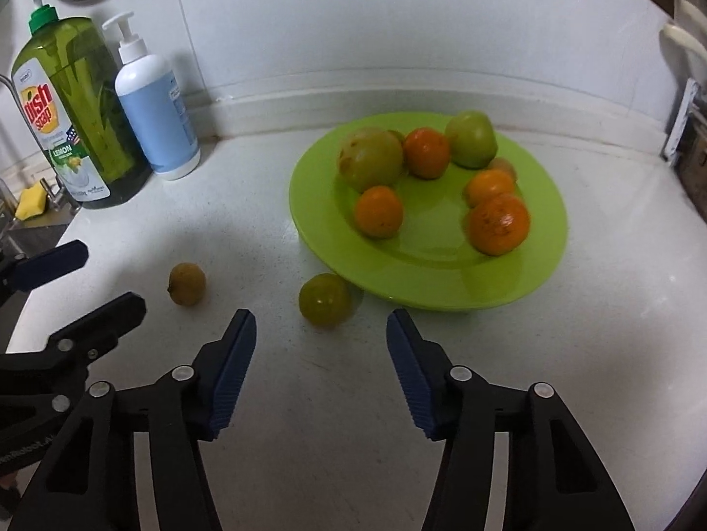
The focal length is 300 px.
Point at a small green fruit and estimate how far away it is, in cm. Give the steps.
Location: (324, 300)
Endpoints: (307, 281), (346, 320)
Size in the image = sqrt((346 - 307)^2 + (320 - 281)^2) = 55 px
Physical size ≈ 3.0 cm
Distance from the camera = focal length * physical size / size in the image = 300 * 3.0 / 55 = 16.4 cm
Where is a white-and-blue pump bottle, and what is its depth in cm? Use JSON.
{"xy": [155, 118], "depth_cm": 23.9}
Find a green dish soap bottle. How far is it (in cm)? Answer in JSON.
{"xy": [77, 113], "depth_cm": 19.9}
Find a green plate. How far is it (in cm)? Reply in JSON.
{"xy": [541, 269], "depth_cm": 15.0}
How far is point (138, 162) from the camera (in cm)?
28.7
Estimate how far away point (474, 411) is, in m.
0.06
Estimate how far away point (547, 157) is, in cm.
25.2
